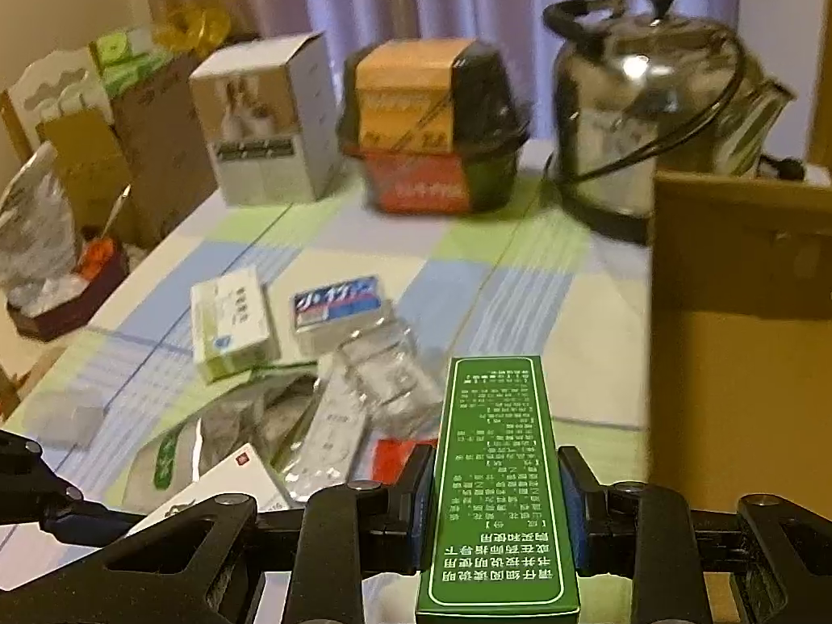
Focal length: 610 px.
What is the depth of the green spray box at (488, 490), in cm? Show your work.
True size ≈ 2.5 cm
Endpoints: (433, 490), (562, 490)
Size in pixels = 562 - 433 = 129 px
Distance = focal length * true size / size in pixels = 610 * 2.5 / 129 = 11.8 cm
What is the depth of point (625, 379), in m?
0.45
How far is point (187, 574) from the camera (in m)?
0.06
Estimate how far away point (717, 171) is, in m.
0.51
